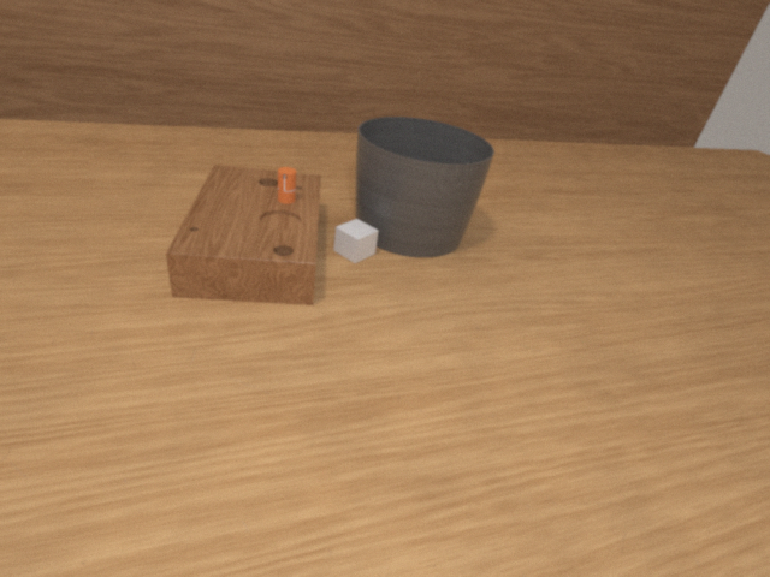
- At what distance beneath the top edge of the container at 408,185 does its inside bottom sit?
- 100mm.
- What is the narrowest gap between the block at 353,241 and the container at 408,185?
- 10mm.
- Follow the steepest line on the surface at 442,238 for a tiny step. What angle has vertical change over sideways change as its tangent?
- 83°.
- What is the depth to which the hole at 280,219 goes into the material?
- 4mm.
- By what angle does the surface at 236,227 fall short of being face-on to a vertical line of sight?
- 0°.
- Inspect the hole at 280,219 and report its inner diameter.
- 37mm.
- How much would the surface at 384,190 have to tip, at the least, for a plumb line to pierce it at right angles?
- 86°.
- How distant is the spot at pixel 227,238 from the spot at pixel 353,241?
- 117mm.
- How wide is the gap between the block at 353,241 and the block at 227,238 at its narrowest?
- 17mm.
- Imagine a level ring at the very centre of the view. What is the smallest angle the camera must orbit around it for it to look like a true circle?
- 55°.
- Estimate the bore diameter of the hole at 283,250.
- 16mm.
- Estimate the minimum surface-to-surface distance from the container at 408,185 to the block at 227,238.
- 37mm.
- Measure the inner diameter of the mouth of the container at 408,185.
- 135mm.
